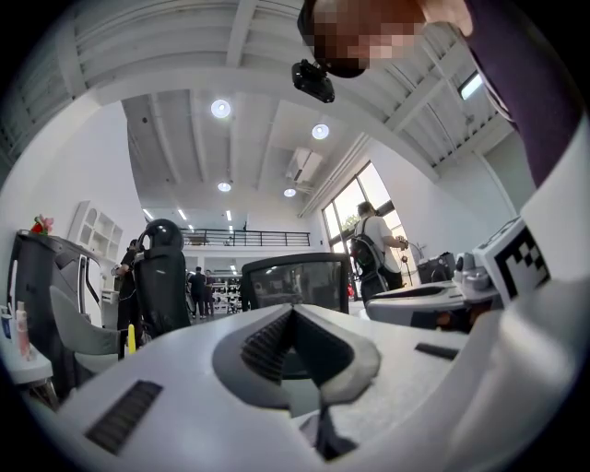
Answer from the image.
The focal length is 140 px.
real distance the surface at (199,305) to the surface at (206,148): 5.72 m
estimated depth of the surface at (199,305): 3.80 m
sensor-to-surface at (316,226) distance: 6.59 m
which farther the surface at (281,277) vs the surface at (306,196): The surface at (306,196)
